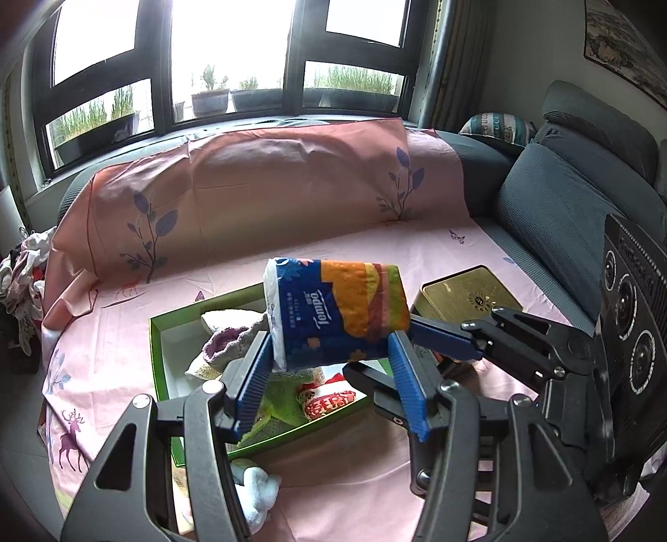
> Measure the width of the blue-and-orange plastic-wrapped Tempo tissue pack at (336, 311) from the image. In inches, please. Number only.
1.9
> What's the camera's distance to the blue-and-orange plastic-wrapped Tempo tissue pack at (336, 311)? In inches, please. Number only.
4.5
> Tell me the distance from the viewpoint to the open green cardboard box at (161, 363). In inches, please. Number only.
10.1
